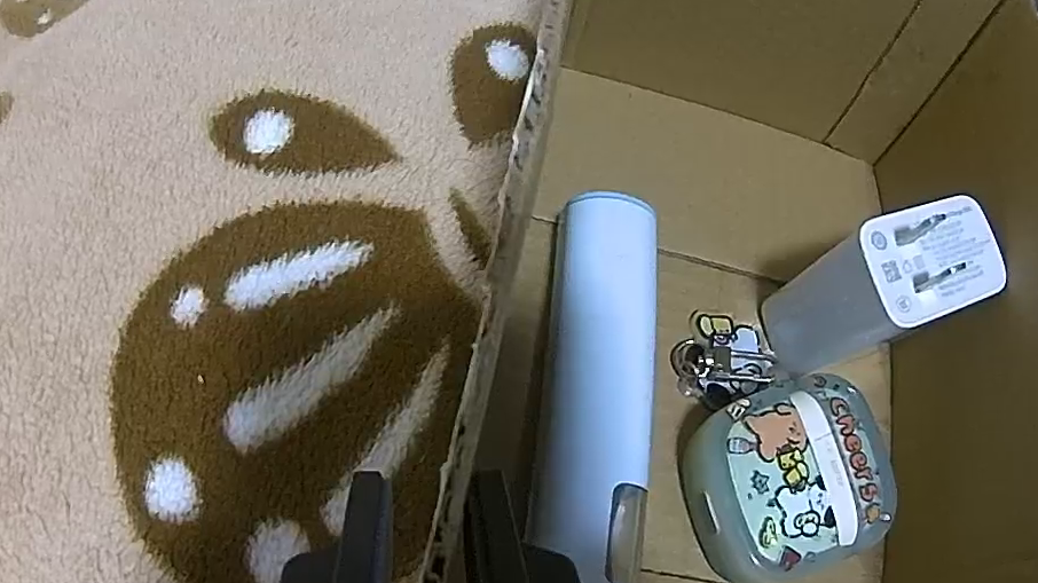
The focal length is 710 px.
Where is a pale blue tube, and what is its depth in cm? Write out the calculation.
Position in the image: (597, 390)
Edges: (542, 390), (653, 401)
Span in pixels = √((653 − 542)² + (401 − 390)²) = 112 px
Physical span ≈ 2.7 cm
Depth = focal length × physical span ÷ span in pixels = 710 × 2.7 ÷ 112 = 17.1 cm
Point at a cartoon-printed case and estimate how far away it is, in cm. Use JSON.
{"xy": [785, 481], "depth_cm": 15.9}
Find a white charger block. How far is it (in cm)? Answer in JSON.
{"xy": [885, 281], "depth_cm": 14.4}
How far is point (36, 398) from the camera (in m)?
0.185
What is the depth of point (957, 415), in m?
0.157
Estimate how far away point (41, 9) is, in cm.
27.2
